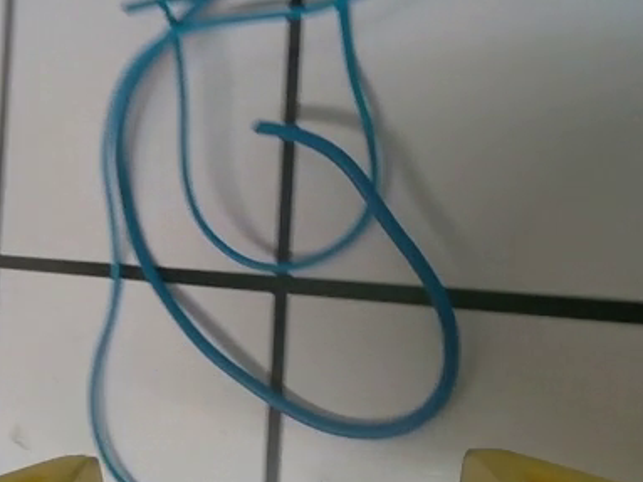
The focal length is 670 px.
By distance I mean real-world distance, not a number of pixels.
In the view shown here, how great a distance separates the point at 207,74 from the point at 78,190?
50mm

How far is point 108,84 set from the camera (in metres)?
0.172

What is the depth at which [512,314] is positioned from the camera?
4.90 inches

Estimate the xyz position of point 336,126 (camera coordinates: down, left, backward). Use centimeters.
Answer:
(-2.4, -0.3, -14.2)

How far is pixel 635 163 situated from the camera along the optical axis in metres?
0.117

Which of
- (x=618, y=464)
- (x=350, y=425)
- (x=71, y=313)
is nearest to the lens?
(x=618, y=464)

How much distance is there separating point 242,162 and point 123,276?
45 millimetres

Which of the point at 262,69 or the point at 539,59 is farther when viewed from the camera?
the point at 262,69

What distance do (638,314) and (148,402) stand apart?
0.361 feet

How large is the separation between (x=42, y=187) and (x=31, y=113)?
2.3 centimetres

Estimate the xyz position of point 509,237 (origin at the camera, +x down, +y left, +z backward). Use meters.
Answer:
(-0.001, -0.034, -0.125)

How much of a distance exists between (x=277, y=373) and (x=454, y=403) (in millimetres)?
39

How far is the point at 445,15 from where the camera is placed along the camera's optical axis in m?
0.133

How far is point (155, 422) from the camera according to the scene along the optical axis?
161mm

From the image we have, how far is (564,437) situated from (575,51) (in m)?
0.068

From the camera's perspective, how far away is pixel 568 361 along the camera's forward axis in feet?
0.394

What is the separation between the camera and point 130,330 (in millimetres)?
166

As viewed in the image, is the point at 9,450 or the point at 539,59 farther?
the point at 9,450

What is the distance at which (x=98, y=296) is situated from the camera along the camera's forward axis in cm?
17.1

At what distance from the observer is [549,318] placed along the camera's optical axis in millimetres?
122

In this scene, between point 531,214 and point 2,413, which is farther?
point 2,413

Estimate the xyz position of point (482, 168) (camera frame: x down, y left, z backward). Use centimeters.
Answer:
(-1.4, -3.0, -12.8)

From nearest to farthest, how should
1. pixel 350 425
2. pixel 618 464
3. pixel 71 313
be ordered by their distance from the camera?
1. pixel 618 464
2. pixel 350 425
3. pixel 71 313
